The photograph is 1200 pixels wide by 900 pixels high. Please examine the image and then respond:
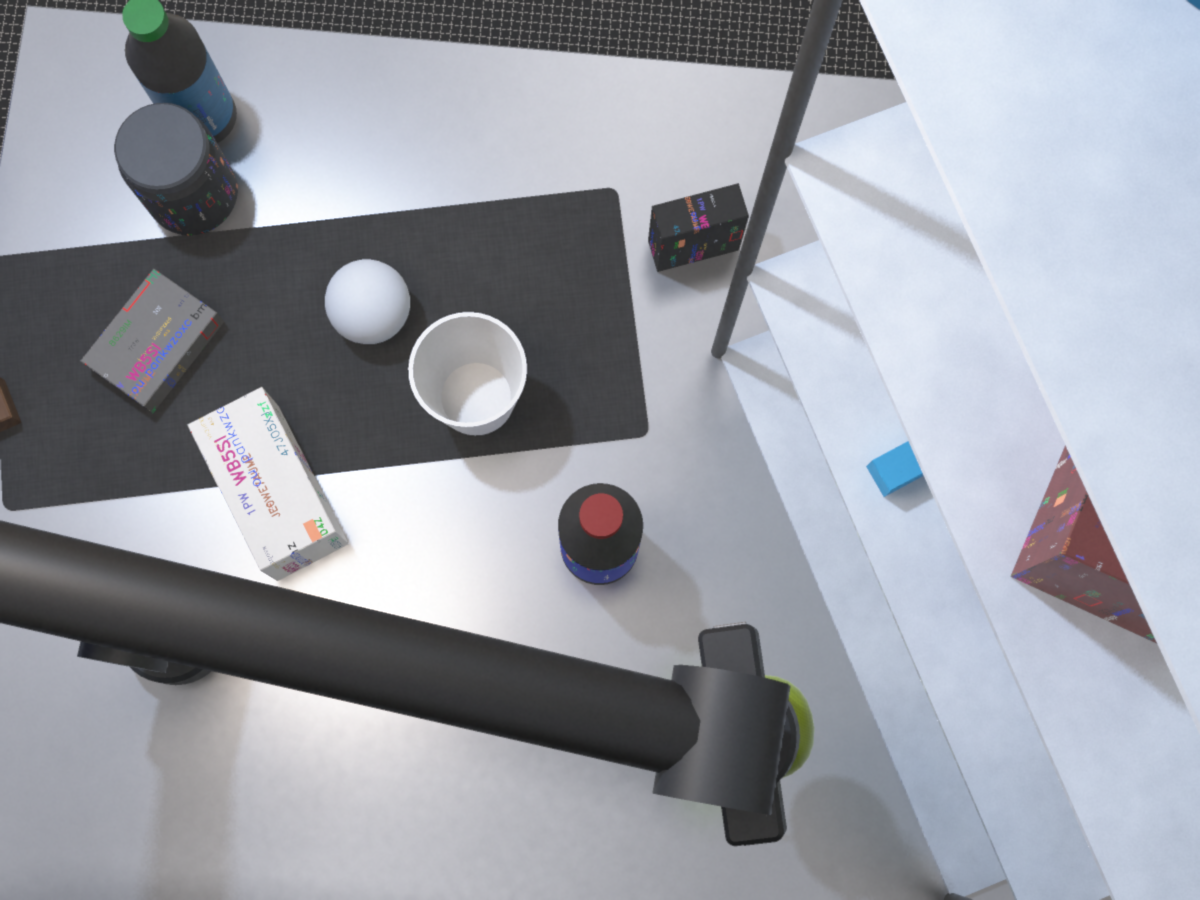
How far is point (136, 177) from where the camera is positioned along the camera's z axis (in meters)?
1.20

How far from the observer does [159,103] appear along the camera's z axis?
121.1 centimetres

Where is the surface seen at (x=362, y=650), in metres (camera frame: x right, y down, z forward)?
(-0.115, 0.097, 0.765)

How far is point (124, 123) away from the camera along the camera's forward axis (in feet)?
3.96

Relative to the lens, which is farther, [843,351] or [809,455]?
[809,455]

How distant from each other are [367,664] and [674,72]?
28.65 inches

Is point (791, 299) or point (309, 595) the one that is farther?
point (791, 299)

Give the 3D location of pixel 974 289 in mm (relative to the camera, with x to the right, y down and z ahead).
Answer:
(201, -86, 850)

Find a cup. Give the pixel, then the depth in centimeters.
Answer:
[468,372], 127.4 centimeters

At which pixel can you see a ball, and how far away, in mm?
(367, 301), 1221 mm

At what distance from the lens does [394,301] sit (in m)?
1.23

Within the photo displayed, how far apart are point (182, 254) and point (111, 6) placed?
85.0 cm

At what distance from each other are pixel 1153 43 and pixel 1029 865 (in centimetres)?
55.2

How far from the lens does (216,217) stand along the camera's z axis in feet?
4.20

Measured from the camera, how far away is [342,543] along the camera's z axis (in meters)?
1.24

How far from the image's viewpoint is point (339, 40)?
1335 mm

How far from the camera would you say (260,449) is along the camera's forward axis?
119.5 cm

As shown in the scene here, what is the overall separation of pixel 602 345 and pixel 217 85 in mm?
368
